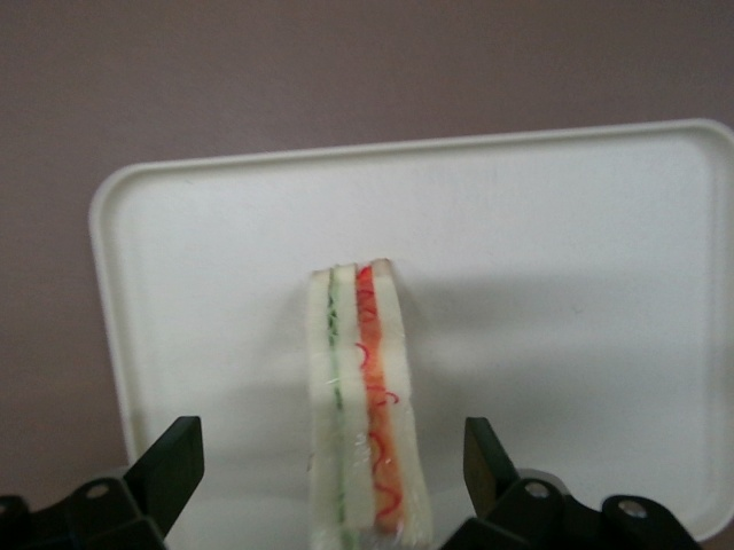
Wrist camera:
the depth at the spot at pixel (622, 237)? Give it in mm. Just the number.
262
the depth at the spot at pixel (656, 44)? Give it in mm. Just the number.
249
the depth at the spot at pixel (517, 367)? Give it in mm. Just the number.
270
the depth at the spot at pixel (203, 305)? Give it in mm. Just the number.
259
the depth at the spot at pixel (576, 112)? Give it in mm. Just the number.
253
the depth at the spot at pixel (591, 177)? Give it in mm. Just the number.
257
